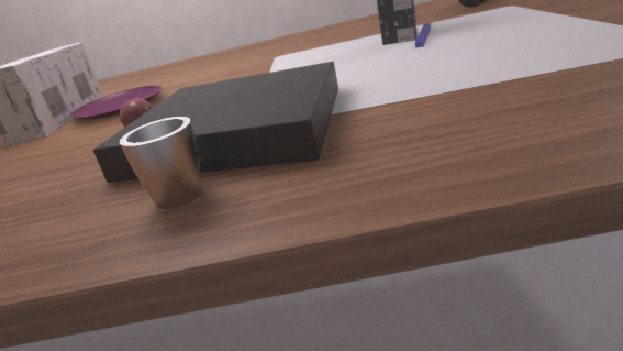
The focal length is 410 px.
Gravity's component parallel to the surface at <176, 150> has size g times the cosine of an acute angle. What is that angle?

5 degrees

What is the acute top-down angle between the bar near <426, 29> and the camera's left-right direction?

71 degrees

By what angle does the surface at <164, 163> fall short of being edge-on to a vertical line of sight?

6 degrees

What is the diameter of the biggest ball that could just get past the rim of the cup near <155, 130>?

4.0 centimetres

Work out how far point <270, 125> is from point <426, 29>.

42.2 centimetres

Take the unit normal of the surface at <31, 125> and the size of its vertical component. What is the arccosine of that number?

90 degrees

